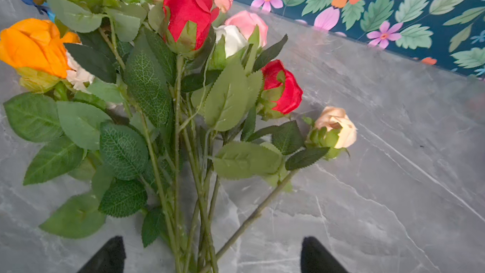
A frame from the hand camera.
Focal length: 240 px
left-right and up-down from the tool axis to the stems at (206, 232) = 8 mm left and 74 mm down.
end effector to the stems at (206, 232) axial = 66 mm.
